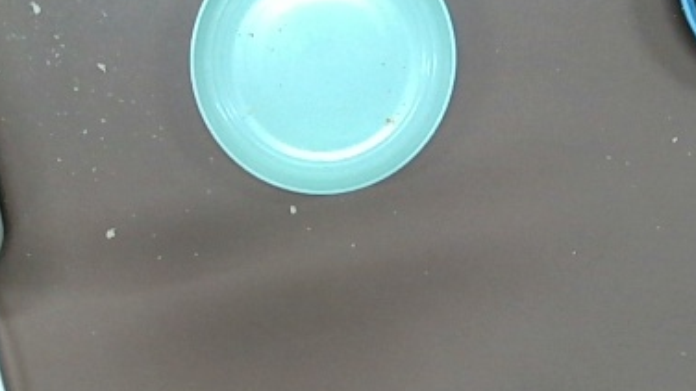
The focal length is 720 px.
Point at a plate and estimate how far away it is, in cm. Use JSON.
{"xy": [321, 67], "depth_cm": 55.4}
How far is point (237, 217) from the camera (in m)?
0.588
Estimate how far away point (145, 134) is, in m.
0.571
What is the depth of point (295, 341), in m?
0.615
